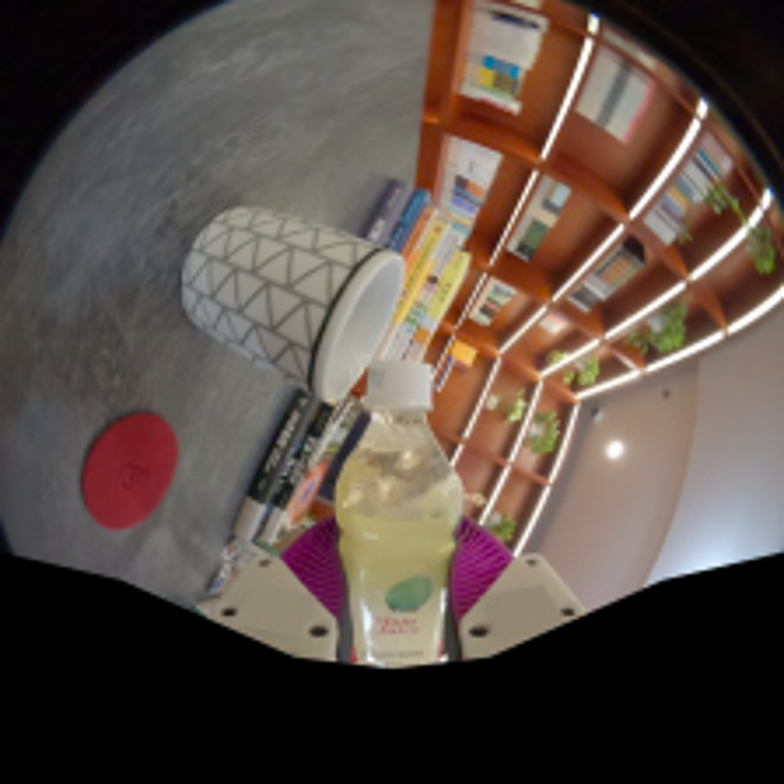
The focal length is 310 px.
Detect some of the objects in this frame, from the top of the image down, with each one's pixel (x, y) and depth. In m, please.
1. book: [397, 194], 0.282 m
2. book: [418, 197], 0.300 m
3. book: [551, 197], 1.080 m
4. book: [418, 232], 0.323 m
5. book: [421, 264], 0.346 m
6. book: [495, 295], 2.009 m
7. white patterned cup: [313, 302], 0.105 m
8. green potted plant: [519, 404], 2.358 m
9. book: [292, 425], 0.344 m
10. green potted plant: [544, 432], 2.286 m
11. book: [302, 442], 0.368 m
12. green potted plant: [502, 526], 2.159 m

